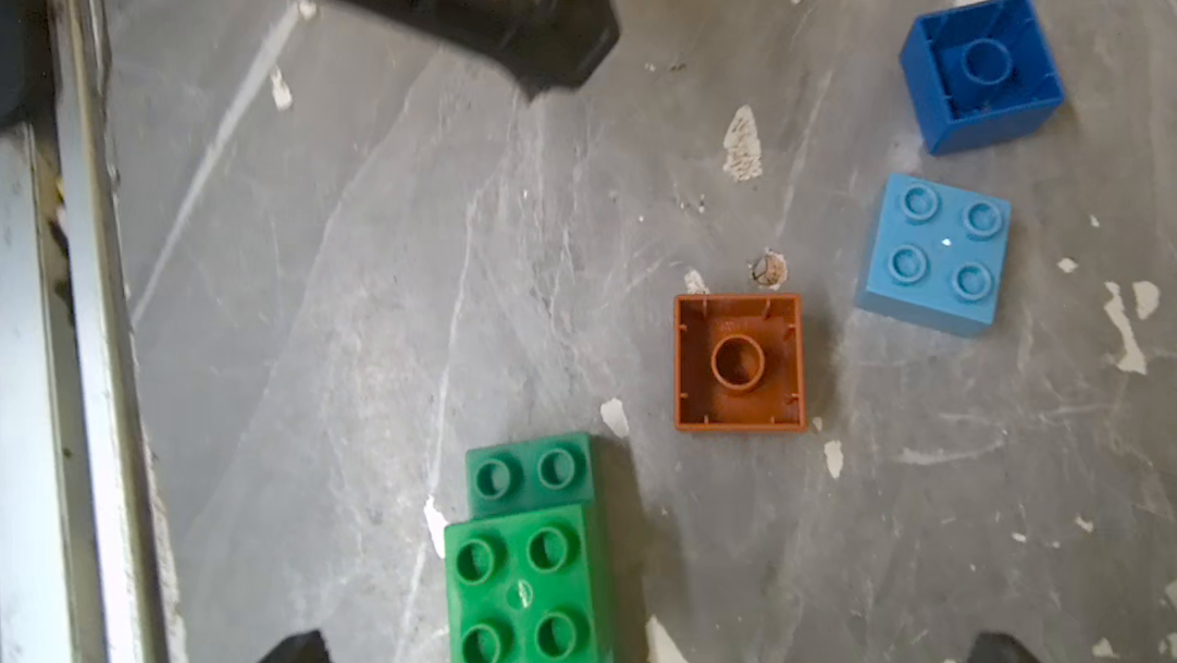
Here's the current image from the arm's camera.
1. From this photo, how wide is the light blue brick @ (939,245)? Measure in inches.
1.3 inches.
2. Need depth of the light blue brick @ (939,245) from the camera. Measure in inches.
7.5 inches.
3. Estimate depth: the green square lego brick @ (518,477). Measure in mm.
183 millimeters.
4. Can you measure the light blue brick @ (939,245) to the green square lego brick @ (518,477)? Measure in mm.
120 millimeters.
